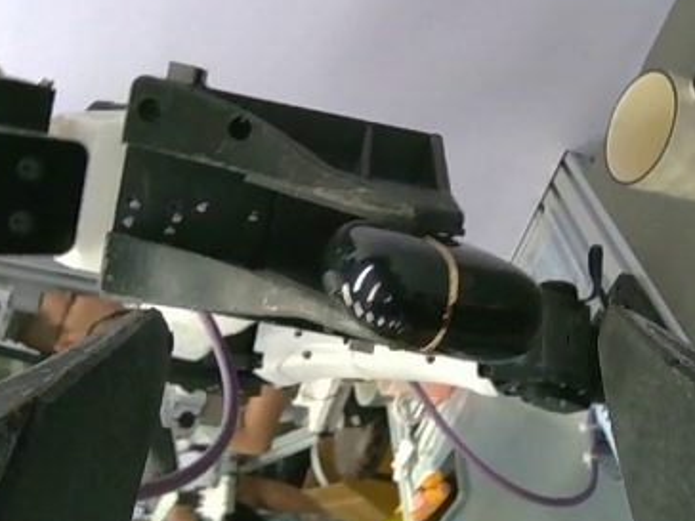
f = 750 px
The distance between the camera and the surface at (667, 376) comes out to 11.0 centimeters.
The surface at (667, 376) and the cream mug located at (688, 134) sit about 44.4 centimeters from each other.
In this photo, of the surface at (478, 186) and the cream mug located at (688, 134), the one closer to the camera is the cream mug located at (688, 134).
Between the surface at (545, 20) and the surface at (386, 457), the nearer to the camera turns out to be the surface at (545, 20).
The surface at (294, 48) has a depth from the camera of 73.8 centimeters.
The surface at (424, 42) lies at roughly 74.0 centimeters from the camera.
